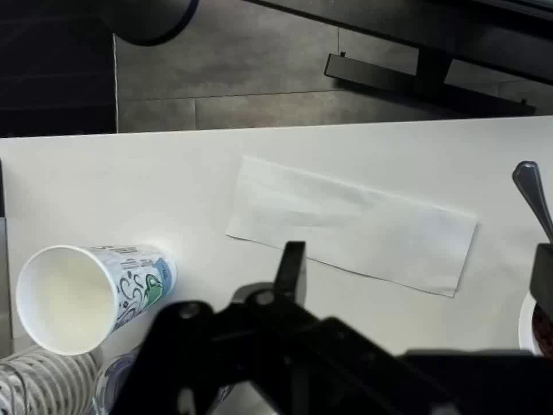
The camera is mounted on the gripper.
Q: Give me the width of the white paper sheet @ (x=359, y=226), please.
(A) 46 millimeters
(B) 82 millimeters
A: B
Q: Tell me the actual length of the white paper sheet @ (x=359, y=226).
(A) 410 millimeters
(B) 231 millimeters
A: B
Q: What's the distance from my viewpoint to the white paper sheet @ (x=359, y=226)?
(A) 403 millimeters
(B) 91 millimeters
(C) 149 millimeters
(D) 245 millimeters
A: A
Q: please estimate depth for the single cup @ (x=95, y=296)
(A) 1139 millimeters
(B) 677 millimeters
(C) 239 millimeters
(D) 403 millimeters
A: D
